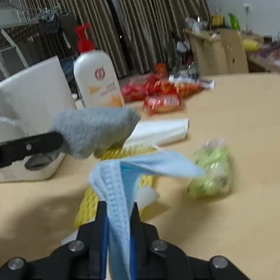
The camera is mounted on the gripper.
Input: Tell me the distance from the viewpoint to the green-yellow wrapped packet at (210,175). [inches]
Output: 7.2 inches.
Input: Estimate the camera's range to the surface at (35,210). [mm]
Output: 226 millimeters.
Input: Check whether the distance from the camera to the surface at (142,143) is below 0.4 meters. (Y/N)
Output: Y.
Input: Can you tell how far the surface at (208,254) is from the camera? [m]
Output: 0.142 meters.
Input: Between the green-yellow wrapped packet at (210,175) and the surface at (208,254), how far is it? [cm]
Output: 7.5 centimeters.
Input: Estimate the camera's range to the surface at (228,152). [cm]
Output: 18.9 centimeters.
